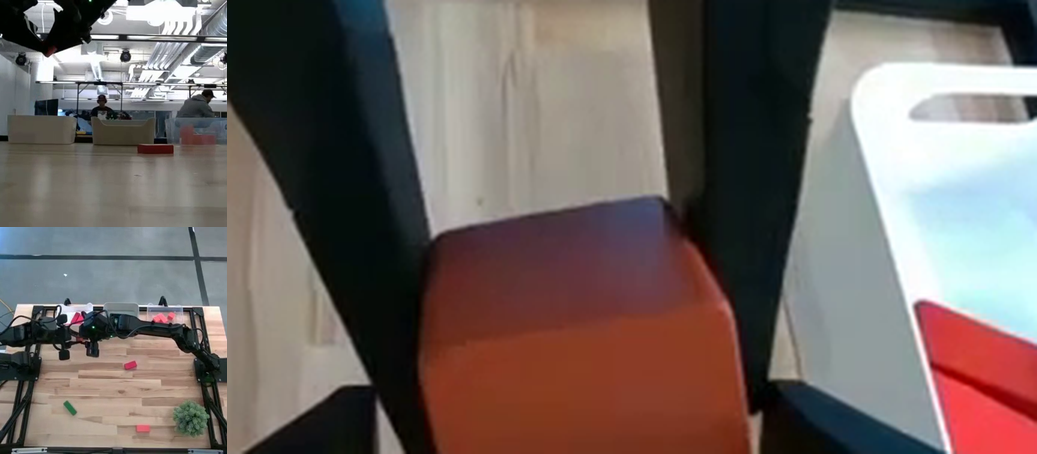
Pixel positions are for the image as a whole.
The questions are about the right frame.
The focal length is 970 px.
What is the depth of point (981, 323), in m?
0.365
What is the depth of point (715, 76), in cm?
10.3
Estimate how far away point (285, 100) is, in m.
0.102
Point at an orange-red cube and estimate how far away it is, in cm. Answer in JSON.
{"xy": [584, 395], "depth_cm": 10.3}
